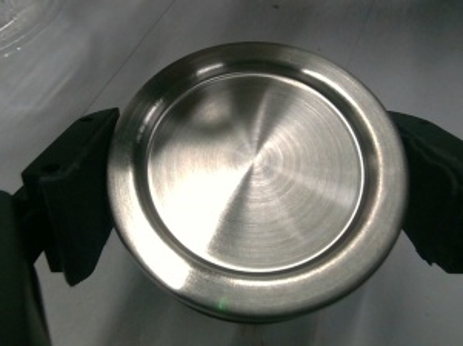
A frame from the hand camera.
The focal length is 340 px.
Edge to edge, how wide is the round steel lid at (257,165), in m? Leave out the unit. 0.067
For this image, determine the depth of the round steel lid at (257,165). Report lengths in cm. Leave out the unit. 7.8
